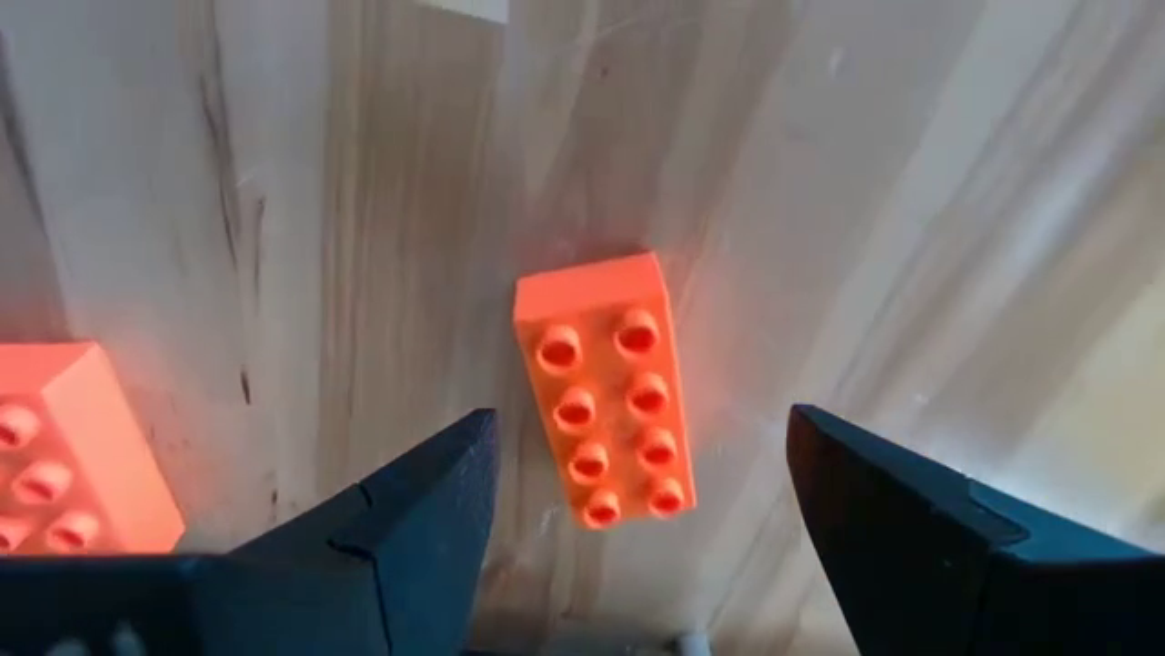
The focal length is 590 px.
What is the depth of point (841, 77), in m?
0.12
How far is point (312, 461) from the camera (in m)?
0.16
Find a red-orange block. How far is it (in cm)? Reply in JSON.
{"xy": [601, 387], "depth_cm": 11.8}
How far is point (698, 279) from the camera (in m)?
0.14
